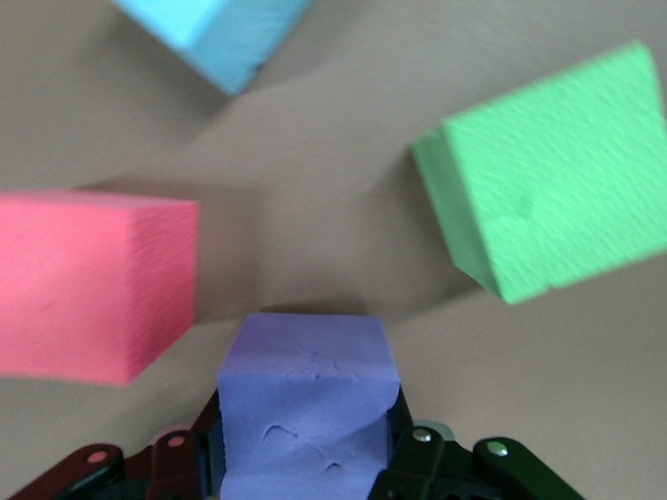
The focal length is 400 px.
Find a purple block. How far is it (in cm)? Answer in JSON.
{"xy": [309, 382], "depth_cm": 12.6}
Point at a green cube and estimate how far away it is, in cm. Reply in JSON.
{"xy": [545, 177], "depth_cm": 11.9}
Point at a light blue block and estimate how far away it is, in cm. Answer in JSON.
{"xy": [225, 39], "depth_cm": 13.1}
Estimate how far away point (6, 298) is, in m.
0.127
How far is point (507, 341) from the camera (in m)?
0.190
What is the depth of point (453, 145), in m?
0.119
